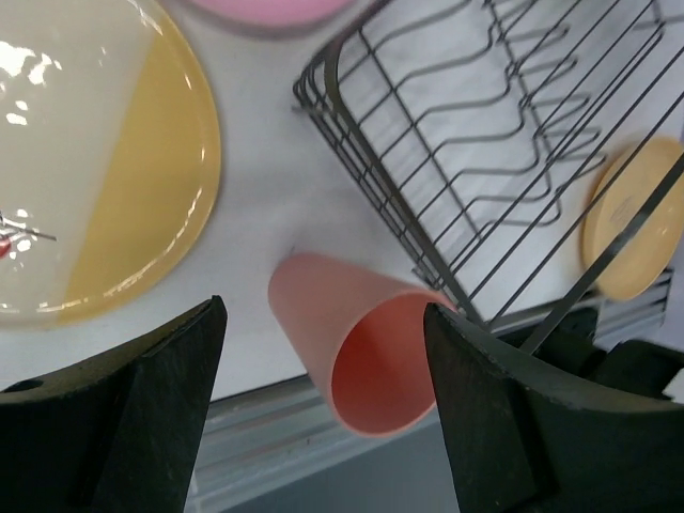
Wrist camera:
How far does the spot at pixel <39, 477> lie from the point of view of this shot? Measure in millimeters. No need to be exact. 61 millimeters
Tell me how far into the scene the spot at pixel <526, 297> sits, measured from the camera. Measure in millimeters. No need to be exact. 468 millimeters
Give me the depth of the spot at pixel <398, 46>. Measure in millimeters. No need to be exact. 312 millimeters
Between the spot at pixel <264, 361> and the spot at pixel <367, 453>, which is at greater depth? the spot at pixel <367, 453>
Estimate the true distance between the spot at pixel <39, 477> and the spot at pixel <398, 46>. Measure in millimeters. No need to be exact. 328 millimeters
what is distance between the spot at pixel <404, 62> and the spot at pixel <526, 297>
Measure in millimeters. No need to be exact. 292 millimeters
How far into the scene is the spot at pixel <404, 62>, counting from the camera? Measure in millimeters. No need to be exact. 318 millimeters
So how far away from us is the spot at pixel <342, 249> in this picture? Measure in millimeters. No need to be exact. 337 millimeters
